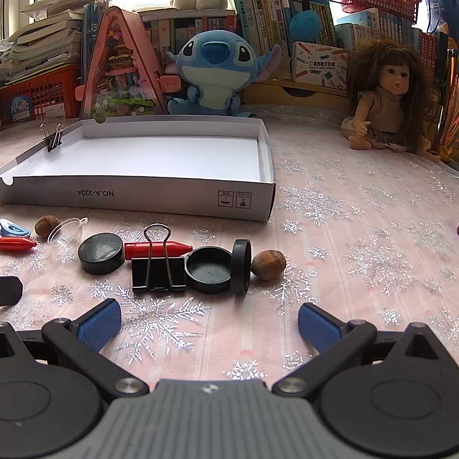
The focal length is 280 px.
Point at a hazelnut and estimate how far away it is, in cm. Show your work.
Pixel: (269, 265)
Edge pixels: (266, 281), (271, 249)
Span in pixels = √((271 − 266)² + (281 − 249)²) = 32 px
Actual span ≈ 2.0 cm
Distance from the camera = focal length × actual span ÷ span in pixels = 280 × 2.0 ÷ 32 = 17.5 cm
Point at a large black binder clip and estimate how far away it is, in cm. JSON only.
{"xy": [158, 274], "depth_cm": 16.7}
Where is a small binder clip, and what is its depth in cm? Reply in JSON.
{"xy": [51, 140], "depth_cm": 33.4}
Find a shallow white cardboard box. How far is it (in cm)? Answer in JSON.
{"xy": [125, 194], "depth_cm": 22.5}
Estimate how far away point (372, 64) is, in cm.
37.0
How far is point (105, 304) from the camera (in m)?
0.121
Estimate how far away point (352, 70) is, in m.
0.408
